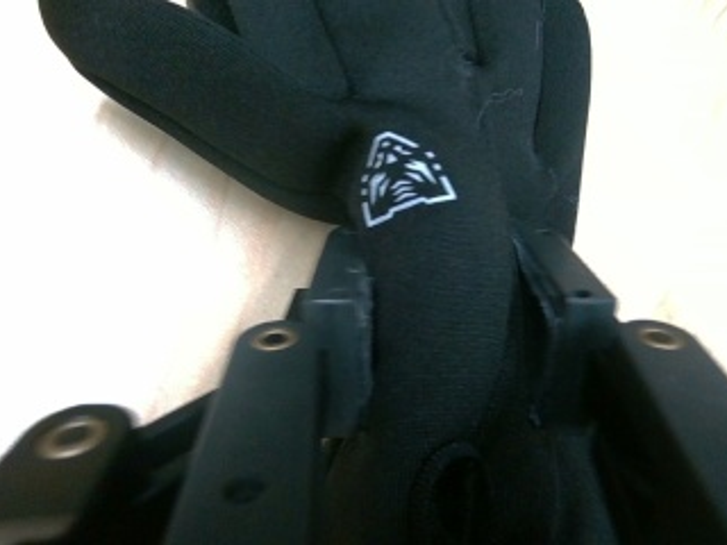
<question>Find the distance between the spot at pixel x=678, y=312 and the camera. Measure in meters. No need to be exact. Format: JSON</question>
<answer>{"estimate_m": 0.12}</answer>
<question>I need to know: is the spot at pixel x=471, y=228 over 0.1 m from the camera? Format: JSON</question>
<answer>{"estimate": false}</answer>
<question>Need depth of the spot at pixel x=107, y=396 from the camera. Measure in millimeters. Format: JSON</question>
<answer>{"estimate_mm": 98}</answer>
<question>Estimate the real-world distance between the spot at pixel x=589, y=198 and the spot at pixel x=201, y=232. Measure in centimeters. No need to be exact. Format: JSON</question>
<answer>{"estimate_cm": 10}</answer>
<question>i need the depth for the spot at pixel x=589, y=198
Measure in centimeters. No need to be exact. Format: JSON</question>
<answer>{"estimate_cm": 13}</answer>
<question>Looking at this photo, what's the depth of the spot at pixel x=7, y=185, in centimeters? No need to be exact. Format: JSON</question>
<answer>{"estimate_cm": 11}</answer>
